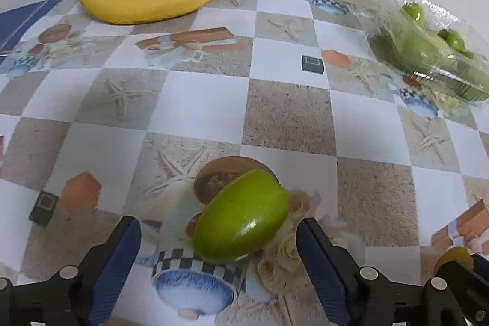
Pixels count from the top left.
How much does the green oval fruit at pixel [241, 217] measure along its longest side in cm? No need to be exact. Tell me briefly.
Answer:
It measures roughly 5 centimeters.
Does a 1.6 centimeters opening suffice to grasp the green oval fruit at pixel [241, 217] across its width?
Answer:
No
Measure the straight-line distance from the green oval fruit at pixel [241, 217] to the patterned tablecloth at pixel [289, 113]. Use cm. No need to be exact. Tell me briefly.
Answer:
Roughly 10 centimeters in a straight line.
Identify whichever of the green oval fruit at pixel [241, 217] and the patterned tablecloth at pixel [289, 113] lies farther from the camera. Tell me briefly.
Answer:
the patterned tablecloth
